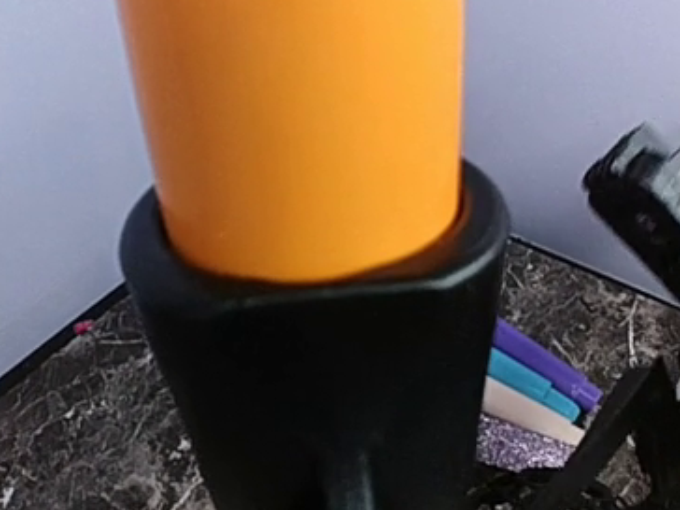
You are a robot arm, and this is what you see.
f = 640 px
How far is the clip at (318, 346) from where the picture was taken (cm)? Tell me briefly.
Depth: 5.7 centimetres.

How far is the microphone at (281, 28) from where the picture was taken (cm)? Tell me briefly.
Depth: 4.7 centimetres.

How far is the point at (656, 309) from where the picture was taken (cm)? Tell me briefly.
Depth: 69.4 centimetres.

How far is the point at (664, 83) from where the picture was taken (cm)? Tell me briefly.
Depth: 64.6 centimetres.

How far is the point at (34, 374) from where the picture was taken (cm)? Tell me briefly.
Depth: 54.9 centimetres.

